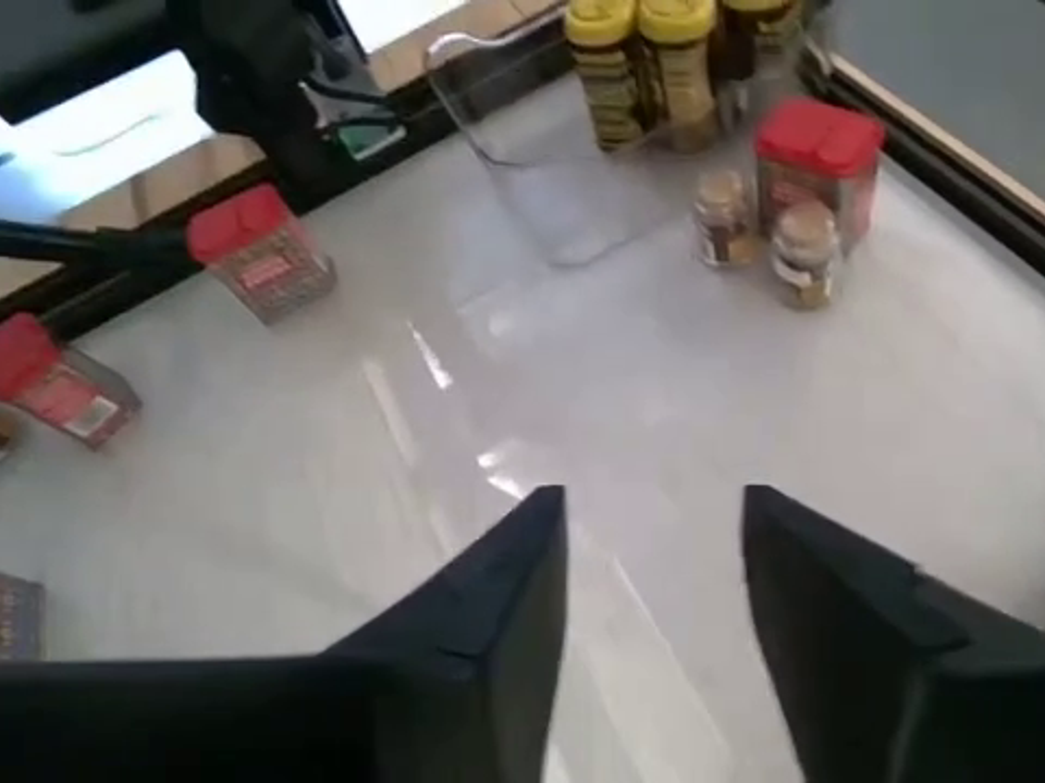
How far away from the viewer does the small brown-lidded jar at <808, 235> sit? ~15.7 in
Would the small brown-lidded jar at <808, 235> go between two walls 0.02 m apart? Nope
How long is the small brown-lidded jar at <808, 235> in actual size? ~2.5 in
